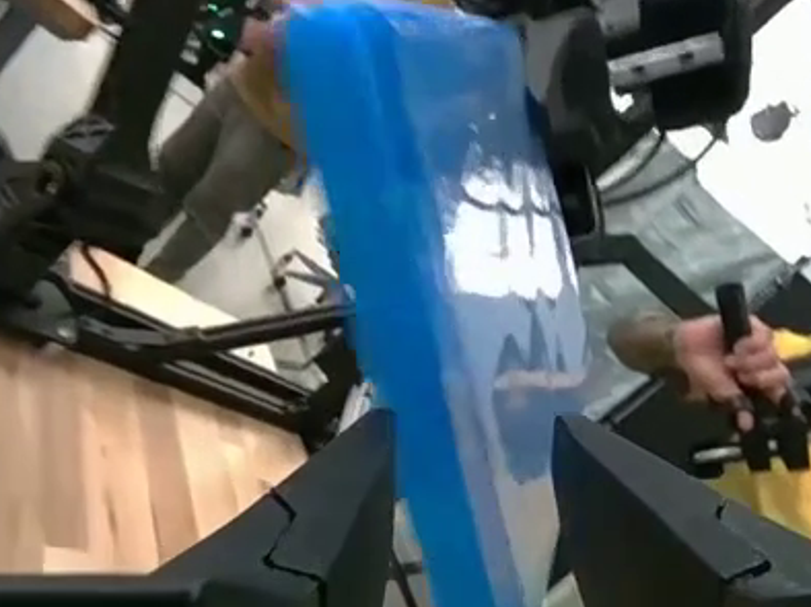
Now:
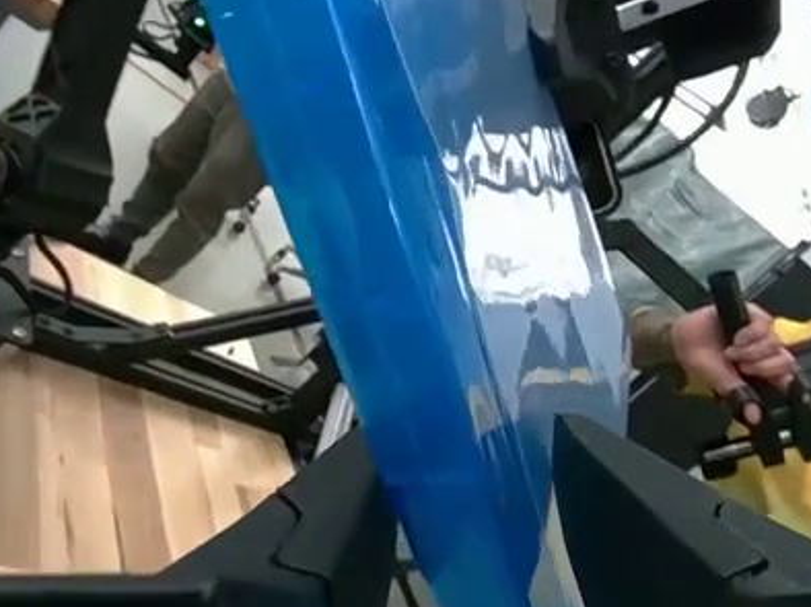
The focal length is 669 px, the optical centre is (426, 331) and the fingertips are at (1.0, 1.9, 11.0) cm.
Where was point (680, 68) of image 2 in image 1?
[661, 121]
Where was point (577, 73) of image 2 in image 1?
[567, 125]
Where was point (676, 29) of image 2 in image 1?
[659, 91]
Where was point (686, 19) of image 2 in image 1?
[668, 84]
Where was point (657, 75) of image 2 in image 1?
[642, 123]
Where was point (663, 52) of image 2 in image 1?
[649, 104]
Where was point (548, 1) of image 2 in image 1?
[545, 67]
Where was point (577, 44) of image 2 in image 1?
[569, 100]
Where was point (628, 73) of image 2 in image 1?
[615, 121]
